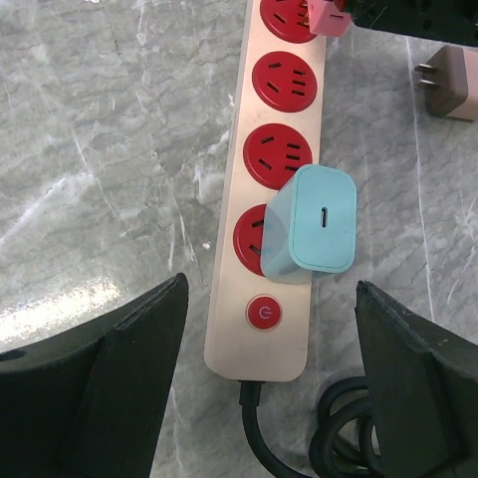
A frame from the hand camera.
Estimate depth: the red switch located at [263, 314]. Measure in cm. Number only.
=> 18.2
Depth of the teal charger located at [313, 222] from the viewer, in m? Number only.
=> 0.149
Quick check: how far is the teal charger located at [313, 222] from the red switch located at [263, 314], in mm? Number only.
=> 57
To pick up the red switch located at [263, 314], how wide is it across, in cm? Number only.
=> 1.7
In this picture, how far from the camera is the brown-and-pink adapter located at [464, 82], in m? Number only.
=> 0.256
